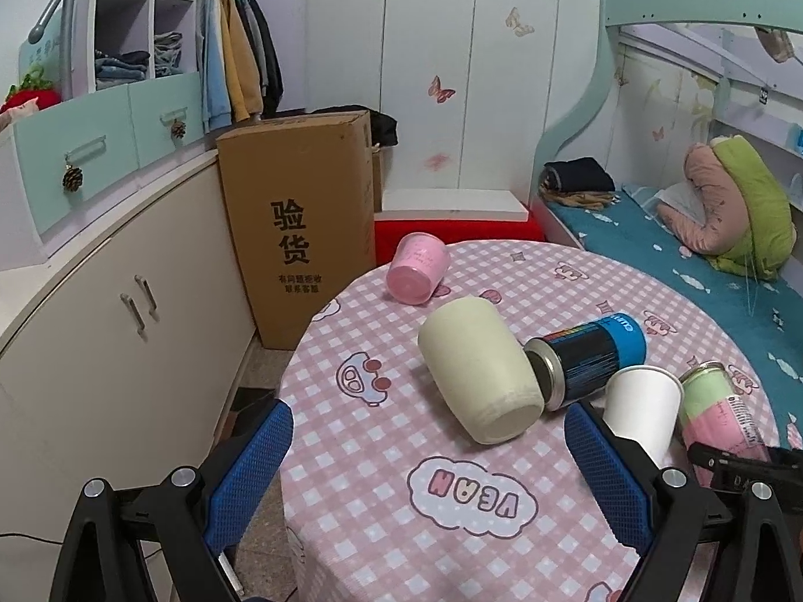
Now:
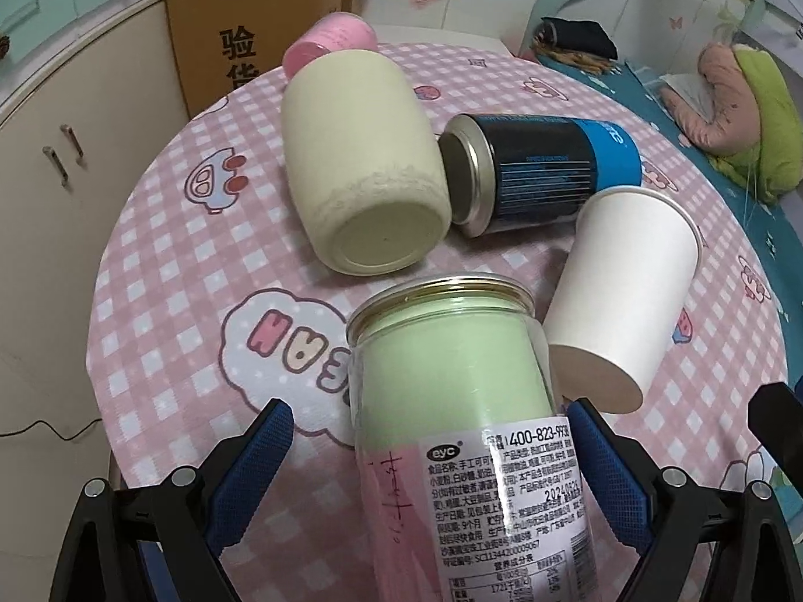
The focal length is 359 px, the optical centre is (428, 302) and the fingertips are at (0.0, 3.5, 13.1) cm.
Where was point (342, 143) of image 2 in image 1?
[483, 374]
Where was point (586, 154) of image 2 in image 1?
[610, 346]
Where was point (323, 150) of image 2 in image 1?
[472, 378]
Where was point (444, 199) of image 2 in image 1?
[541, 397]
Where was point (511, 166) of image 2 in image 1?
[571, 368]
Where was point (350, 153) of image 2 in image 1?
[490, 379]
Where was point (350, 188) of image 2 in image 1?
[498, 402]
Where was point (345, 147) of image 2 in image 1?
[486, 377]
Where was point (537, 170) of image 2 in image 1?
[585, 366]
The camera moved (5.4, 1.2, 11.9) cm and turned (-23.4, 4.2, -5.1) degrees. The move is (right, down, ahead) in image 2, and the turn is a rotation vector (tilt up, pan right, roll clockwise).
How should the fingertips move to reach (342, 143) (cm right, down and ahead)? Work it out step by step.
Match in image 1: (483, 374)
Lens distortion: too large to triangulate
Depth by eye ≈ 12.5 cm
Right of the camera ≈ -3.3 cm
Down from the camera ≈ -6.1 cm
Offset = (right, down, depth) − fingertips = (-3.3, -6.1, 12.5) − (0.0, 3.5, 13.1) = (-3.3, -9.6, -0.6) cm
Would closing now pinch that exact spot? no
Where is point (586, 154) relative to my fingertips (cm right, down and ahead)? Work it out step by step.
Match in image 1: (610, 346)
Lens distortion: too large to triangulate
Depth by eye ≈ 15.7 cm
Right of the camera ≈ 8.0 cm
Down from the camera ≈ -7.5 cm
Offset = (right, down, depth) − fingertips = (8.0, -7.5, 15.7) − (0.0, 3.5, 13.1) = (8.0, -11.0, 2.6) cm
Would closing now pinch that exact spot? no
